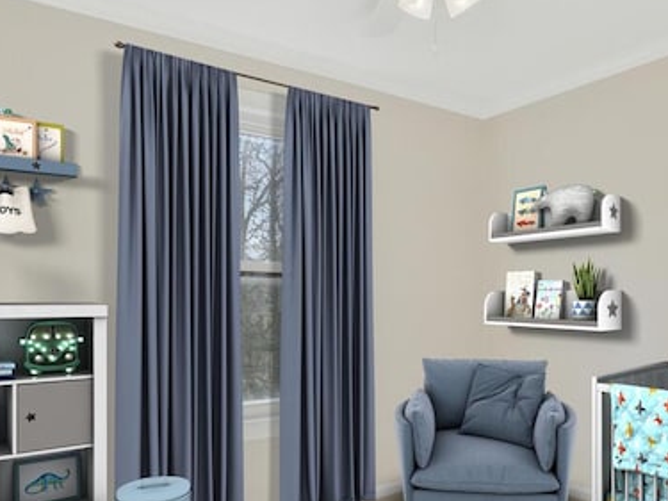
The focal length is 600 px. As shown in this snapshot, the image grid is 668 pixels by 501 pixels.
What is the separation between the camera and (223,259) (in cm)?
306

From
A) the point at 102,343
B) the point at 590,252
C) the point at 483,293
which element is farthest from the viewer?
the point at 483,293

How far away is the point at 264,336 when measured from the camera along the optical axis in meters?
3.35

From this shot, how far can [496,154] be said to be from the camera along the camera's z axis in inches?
160

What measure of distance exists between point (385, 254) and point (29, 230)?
187 cm

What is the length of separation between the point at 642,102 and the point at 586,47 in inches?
16.7

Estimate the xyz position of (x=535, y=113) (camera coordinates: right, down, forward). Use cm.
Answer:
(129, -88, 379)

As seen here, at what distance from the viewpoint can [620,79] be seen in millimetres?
3252

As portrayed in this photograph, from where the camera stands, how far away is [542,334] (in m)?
3.63

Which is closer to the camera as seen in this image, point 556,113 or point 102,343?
point 102,343

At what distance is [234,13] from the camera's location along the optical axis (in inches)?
119

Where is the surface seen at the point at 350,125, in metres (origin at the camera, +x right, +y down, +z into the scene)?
(0.11, -0.71, 3.53)

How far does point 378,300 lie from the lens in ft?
12.0

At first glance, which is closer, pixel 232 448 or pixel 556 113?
pixel 232 448

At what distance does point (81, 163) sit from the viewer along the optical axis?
9.48ft

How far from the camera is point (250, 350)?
10.9 feet

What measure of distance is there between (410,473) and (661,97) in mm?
2344

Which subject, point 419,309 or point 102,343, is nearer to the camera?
point 102,343

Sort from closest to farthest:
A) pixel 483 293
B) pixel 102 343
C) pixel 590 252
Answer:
pixel 102 343 < pixel 590 252 < pixel 483 293

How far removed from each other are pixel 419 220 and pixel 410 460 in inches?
62.5

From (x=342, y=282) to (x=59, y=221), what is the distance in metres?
1.40

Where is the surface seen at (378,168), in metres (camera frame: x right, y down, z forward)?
(0.28, -0.49, 3.71)

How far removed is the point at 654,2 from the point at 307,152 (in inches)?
72.4
